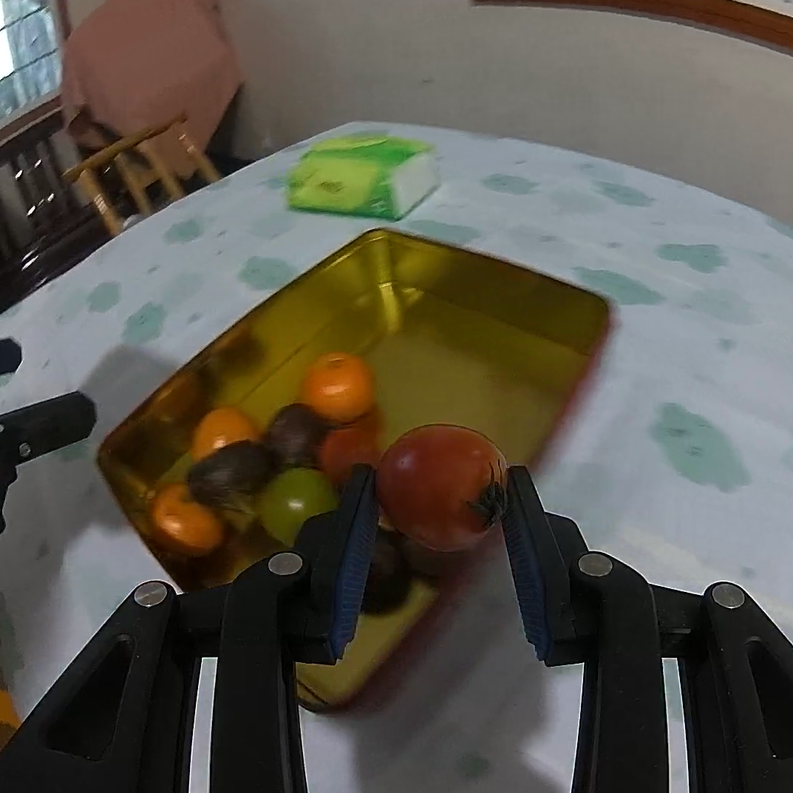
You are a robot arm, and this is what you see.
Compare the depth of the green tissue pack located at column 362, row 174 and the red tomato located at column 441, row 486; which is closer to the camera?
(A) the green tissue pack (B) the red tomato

B

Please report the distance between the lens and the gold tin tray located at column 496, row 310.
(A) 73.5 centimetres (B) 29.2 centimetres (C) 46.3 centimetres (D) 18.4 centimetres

B

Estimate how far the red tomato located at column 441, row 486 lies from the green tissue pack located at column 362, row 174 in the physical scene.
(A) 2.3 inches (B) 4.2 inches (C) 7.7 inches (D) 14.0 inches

D

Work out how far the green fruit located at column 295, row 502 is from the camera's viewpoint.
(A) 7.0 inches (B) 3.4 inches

A

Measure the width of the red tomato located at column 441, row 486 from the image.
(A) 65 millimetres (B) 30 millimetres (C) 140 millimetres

B

